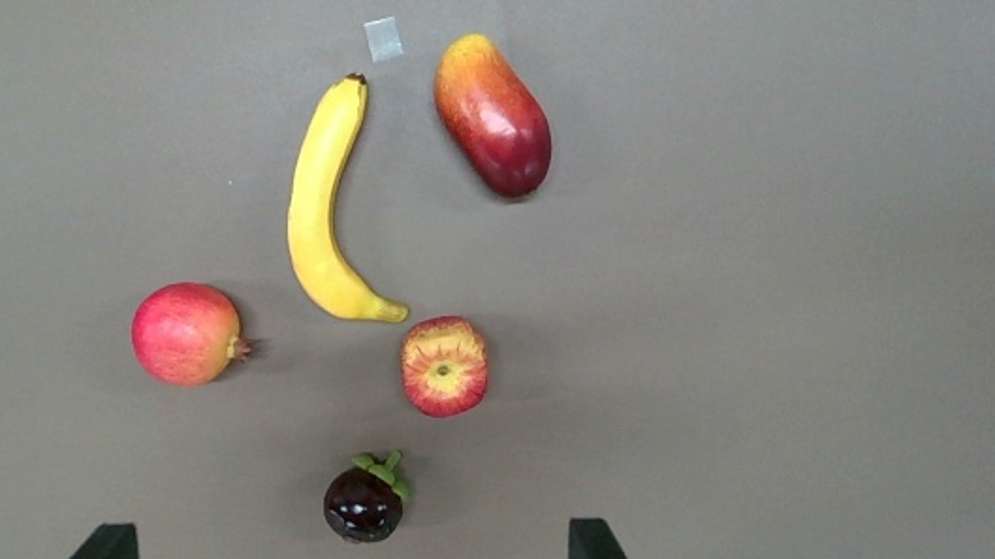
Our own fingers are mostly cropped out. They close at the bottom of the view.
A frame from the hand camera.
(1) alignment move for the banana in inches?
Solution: 1.9 inches left and 0.8 inches up
